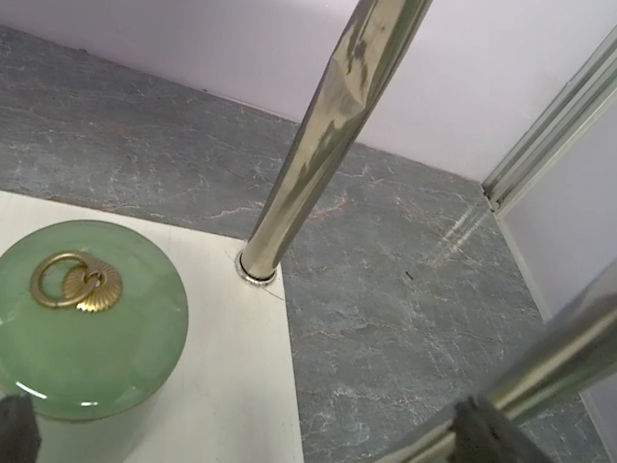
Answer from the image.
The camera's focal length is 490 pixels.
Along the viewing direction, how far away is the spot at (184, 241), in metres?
~0.338 metres

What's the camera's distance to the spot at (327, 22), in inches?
~21.3 inches

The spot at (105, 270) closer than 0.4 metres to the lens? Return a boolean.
true

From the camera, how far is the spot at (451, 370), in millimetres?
~478 millimetres

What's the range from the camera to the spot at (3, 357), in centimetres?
~16.4 centimetres

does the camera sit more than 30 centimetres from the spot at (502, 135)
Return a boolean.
true

